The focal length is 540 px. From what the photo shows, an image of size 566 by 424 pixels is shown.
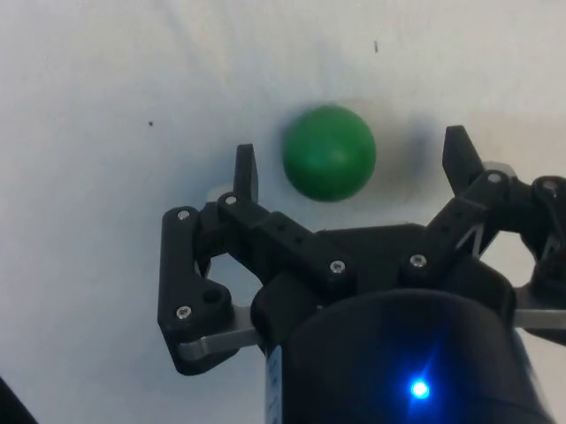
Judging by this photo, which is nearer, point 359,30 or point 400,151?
point 359,30

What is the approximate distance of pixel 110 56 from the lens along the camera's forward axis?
245mm

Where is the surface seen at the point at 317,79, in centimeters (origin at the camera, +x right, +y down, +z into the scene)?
(1.5, -6.6, 24.9)

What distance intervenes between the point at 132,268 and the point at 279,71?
0.512 feet

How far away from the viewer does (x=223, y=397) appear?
411 millimetres

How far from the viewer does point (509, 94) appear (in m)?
0.252

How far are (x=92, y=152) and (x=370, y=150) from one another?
0.142 meters

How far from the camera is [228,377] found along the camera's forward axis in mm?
395

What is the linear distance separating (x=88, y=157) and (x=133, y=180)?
0.024 meters

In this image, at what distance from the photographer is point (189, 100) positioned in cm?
25.7

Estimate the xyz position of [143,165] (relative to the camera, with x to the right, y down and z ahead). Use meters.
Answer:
(-0.073, -0.029, 0.281)

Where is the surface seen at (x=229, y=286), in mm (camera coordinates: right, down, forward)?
(-35, 41, 336)

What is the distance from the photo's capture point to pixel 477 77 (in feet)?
0.810

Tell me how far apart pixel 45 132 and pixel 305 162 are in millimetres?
135

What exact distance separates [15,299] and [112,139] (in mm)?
146

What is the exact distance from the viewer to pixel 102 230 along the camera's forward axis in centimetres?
31.0

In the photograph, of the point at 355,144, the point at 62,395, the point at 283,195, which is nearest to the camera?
the point at 355,144

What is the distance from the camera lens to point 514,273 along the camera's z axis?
323 mm

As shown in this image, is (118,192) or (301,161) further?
(118,192)

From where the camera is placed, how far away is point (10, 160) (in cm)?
28.1

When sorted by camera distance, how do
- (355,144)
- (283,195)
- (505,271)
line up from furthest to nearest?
(505,271), (283,195), (355,144)

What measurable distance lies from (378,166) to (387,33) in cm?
6.9

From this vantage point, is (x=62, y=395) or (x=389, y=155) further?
(x=62, y=395)
